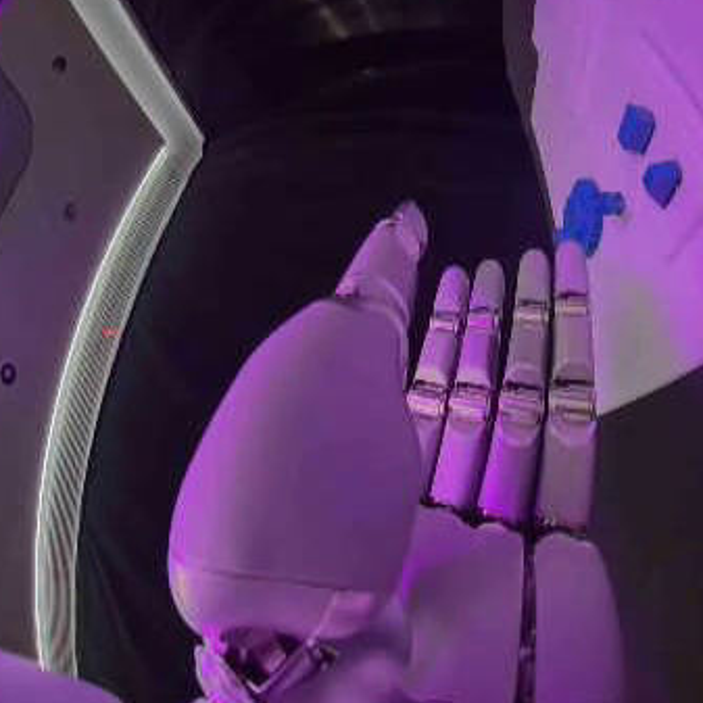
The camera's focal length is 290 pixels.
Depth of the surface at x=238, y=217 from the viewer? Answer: around 116.0 centimeters
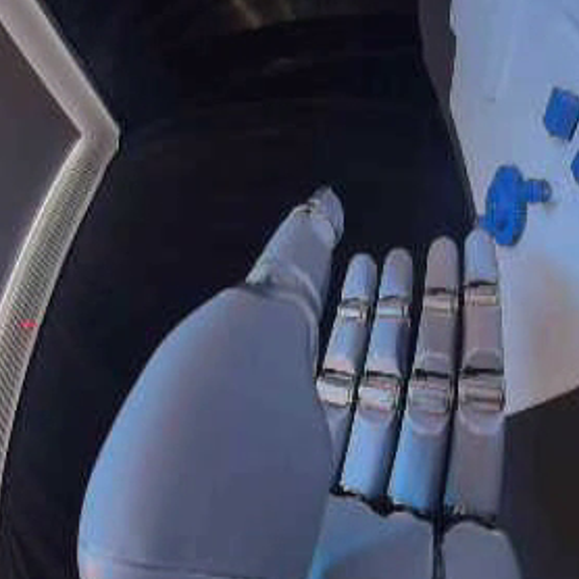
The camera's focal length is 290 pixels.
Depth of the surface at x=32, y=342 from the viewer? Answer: around 124.8 centimeters
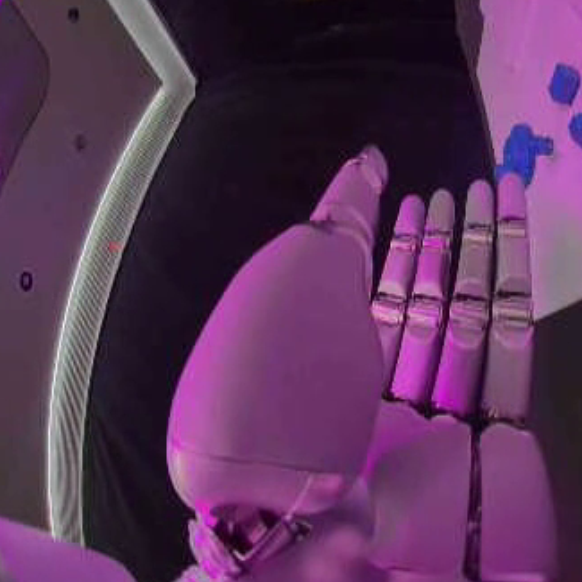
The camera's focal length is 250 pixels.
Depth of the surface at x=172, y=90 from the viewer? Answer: around 158.0 centimeters
